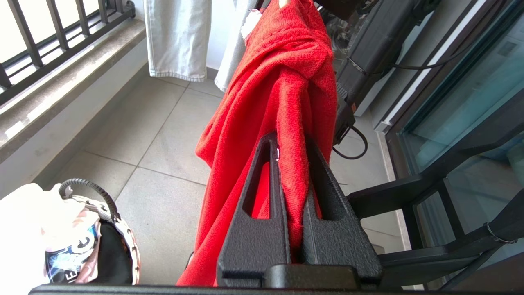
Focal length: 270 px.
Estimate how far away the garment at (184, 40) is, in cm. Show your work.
Physical size ~ 19.5 cm
Edge pixels: (147, 40), (208, 40)
Size in the image = 208 - 147 = 61 px
Distance = focal length * physical size / size in the image = 270 * 19.5 / 61 = 86.3 cm
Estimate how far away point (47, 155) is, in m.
0.914
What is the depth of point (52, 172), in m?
0.959
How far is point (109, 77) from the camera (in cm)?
114.9
